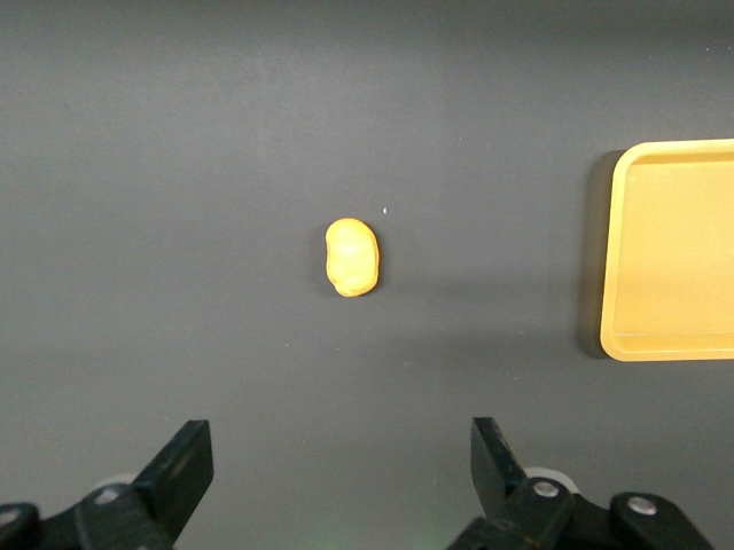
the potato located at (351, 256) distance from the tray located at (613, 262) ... 12.2 inches
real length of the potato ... 3.7 inches
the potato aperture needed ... 2.5 inches
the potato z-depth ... 20.2 inches
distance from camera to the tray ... 20.7 inches
